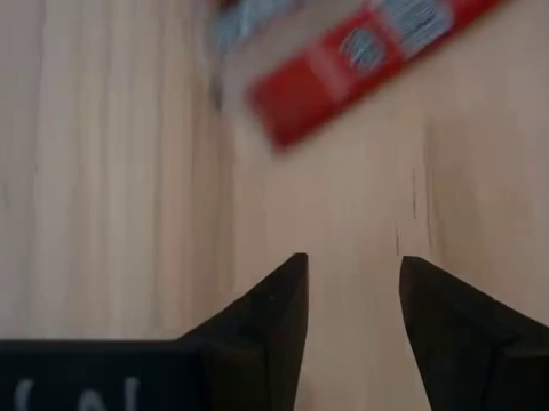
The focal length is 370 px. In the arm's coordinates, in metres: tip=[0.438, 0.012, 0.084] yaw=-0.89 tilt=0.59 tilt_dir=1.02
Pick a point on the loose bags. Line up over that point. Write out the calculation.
Loose bags: at (347, 57)
Spot straight below the gripper: (383, 278)
Gap right in the image ≈ -0.015 m
Gap up in the image ≈ 0.123 m
Image right, in the arm's axes = (cos(yaw), sin(yaw)) = (cos(-0.89), sin(-0.89)) = (0.629, -0.777)
Image up, in the arm's axes = (-sin(yaw), cos(yaw)) = (0.777, 0.629)
Move = gap right × image right + gap up × image up = -0.015 × (0.629, -0.777) + 0.123 × (0.777, 0.629) = (0.086, 0.089) m
New position = tip + move = (0.438, 0.012) + (0.086, 0.089) = (0.524, 0.101) m
Length of the move = √(0.086² + 0.089²) = 0.124 m
Already lined up (within 0.02 m)? 0.124 ≥ 0.02, so no
